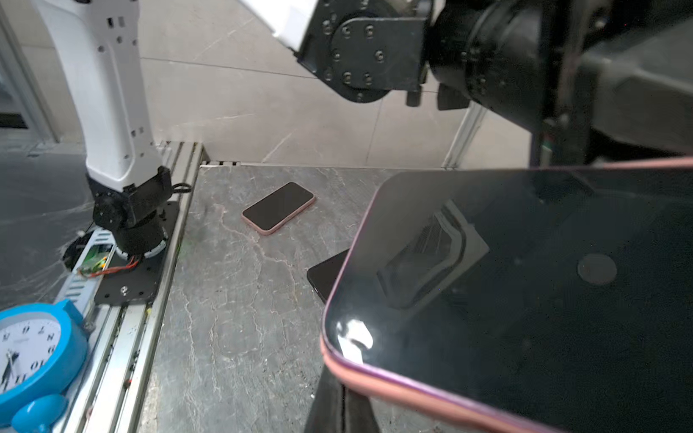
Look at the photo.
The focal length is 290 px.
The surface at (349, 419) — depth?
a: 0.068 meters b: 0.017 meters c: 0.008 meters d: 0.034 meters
a: 0.068 meters
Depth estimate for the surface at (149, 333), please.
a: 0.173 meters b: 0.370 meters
b: 0.370 meters
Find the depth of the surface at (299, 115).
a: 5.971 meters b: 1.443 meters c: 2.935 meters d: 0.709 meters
d: 0.709 meters
